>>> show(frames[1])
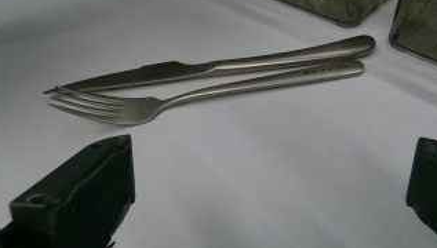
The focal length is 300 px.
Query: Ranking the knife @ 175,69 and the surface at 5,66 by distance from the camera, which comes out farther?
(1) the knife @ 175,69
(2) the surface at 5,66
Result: (2)
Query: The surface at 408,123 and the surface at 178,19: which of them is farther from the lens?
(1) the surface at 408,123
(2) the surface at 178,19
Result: (2)
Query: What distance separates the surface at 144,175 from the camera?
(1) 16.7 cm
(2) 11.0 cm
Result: (1)
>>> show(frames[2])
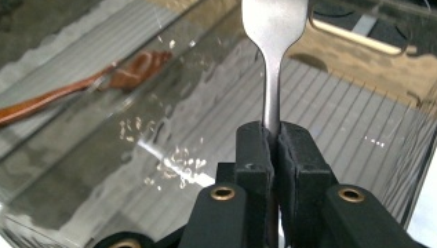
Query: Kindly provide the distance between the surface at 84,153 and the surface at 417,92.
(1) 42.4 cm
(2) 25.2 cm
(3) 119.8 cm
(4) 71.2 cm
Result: (2)
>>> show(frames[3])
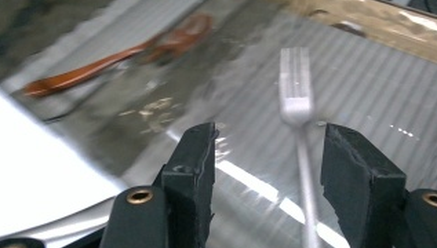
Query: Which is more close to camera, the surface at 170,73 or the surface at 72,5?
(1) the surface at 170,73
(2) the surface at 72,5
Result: (1)
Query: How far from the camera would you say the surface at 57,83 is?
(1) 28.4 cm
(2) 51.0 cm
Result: (1)
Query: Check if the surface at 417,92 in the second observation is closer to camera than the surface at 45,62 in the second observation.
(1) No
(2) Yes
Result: (2)
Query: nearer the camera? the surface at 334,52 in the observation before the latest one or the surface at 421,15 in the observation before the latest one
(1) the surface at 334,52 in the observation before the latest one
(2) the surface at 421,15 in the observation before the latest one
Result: (2)
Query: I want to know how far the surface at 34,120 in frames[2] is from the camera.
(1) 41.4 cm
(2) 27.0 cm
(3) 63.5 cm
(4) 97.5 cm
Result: (2)
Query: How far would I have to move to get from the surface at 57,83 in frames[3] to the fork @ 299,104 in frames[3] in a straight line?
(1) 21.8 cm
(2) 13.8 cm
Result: (1)
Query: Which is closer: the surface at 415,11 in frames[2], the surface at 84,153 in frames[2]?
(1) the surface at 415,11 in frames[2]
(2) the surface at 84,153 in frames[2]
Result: (2)
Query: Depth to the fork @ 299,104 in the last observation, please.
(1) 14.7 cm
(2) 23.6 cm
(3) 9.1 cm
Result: (2)
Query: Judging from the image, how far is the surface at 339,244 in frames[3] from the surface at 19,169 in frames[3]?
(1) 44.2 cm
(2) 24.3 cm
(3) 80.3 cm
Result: (2)
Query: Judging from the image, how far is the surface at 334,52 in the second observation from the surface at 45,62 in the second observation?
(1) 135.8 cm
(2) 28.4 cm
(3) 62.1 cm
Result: (2)
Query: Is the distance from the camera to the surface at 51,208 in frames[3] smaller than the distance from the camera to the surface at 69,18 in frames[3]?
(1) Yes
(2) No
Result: (1)
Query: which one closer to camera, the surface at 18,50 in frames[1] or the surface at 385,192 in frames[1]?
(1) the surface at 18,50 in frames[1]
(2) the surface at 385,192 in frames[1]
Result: (2)
